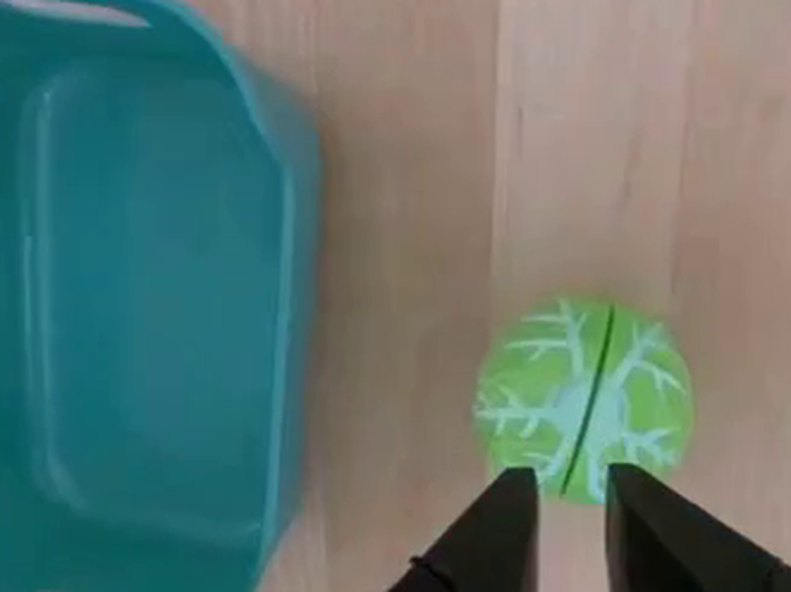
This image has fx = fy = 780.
end effector lateral offset to the light green ball at pixel [586, 397]	0.009 meters to the right
fingertip distance (the tupperware at pixel [39, 290])	0.182 meters
forward distance from the jaw tips along the tool axis to the light green ball at pixel [586, 397]	0.058 meters
